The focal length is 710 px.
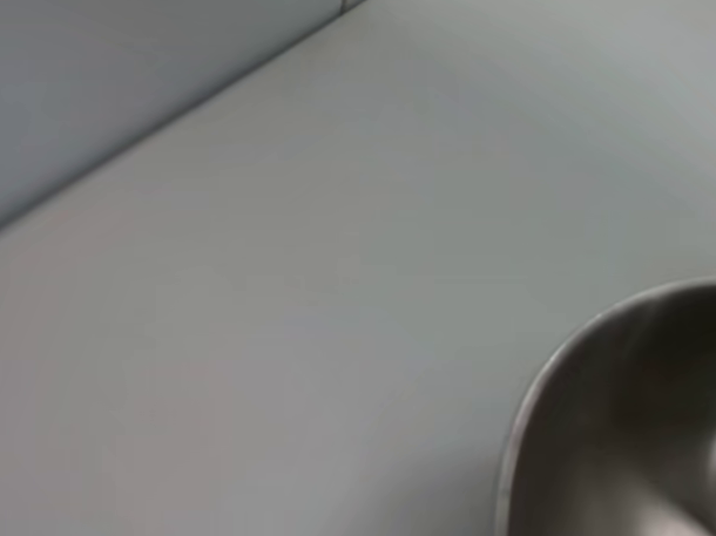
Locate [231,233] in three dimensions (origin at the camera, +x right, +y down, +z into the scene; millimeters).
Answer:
(-60, -16, 339)

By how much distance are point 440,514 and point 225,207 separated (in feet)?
0.57

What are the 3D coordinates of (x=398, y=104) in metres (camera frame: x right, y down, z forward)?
(0.023, -0.093, 0.408)

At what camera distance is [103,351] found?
0.30m

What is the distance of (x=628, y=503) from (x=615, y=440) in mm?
28

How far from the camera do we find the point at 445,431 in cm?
29.6

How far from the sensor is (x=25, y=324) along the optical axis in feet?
0.98

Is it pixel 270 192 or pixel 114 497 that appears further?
pixel 270 192

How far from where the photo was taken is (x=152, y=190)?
347mm

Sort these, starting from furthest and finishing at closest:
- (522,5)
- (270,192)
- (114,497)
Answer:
(522,5) → (270,192) → (114,497)

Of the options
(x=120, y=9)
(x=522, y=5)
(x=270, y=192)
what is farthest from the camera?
(x=522, y=5)

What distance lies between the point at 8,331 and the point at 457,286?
0.644 ft

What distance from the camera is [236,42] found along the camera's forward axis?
1.268ft

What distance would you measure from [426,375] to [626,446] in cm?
8.5

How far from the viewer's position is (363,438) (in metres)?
0.29

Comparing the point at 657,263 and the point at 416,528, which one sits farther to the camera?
the point at 657,263

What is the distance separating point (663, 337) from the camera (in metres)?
0.24

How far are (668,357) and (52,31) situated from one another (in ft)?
0.87

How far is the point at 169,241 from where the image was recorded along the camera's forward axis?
332 millimetres

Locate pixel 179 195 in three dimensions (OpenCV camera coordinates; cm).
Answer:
(-8.7, -3.5, 34.8)

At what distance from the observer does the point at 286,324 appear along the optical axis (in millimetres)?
315

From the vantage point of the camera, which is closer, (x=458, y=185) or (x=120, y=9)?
(x=120, y=9)

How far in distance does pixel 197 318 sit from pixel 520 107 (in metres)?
0.23
